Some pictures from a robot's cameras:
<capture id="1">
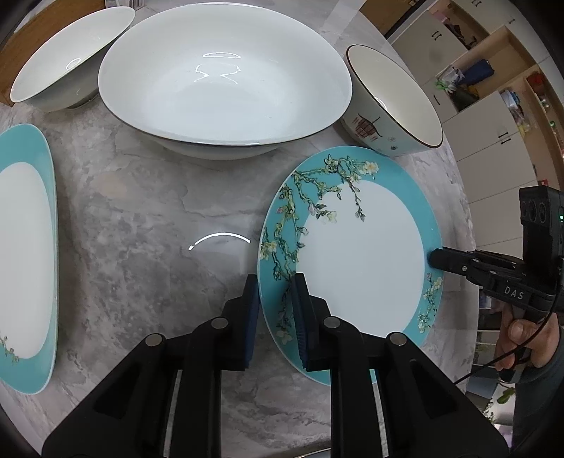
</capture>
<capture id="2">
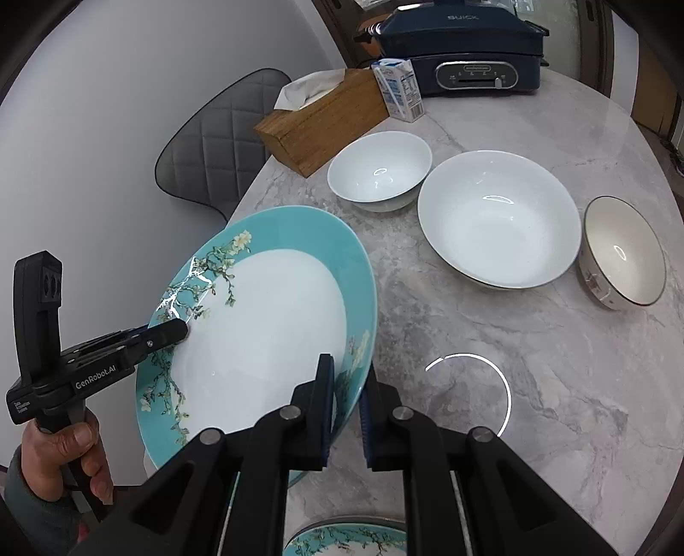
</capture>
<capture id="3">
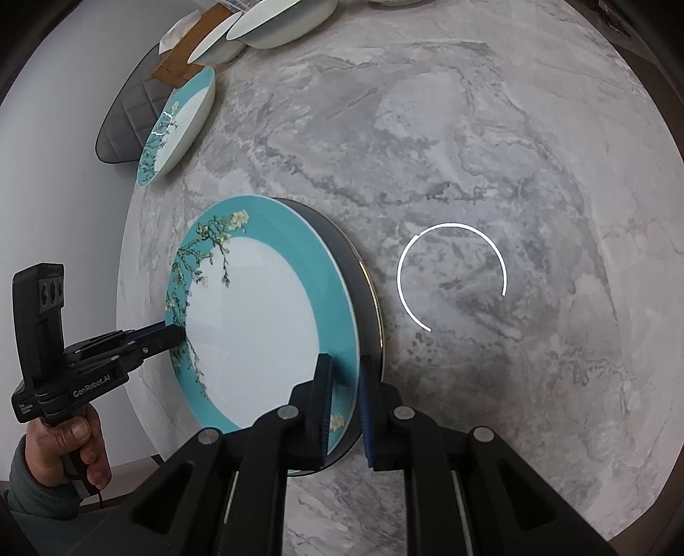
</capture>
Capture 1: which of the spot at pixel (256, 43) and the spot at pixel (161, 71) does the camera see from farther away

spot at pixel (256, 43)

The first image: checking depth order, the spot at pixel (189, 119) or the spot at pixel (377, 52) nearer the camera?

spot at pixel (189, 119)

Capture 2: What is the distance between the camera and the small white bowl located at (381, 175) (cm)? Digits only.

32.3

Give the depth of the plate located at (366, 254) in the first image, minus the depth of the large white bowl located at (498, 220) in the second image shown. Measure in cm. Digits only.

-8.8

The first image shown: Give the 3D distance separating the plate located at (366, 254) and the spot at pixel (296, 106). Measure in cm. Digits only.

12.8

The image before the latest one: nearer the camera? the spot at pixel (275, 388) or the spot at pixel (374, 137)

spot at pixel (275, 388)

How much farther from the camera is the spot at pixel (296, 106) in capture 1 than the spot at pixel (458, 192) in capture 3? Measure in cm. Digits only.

2.2

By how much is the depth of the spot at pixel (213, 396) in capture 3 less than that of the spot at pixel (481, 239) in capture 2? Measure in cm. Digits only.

5.1

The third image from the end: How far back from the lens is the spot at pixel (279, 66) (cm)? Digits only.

16.1

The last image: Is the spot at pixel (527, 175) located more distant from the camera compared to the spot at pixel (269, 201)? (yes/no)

No.

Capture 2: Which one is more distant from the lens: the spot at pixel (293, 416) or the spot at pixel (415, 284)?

spot at pixel (415, 284)

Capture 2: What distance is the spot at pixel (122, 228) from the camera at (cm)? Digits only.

55.5

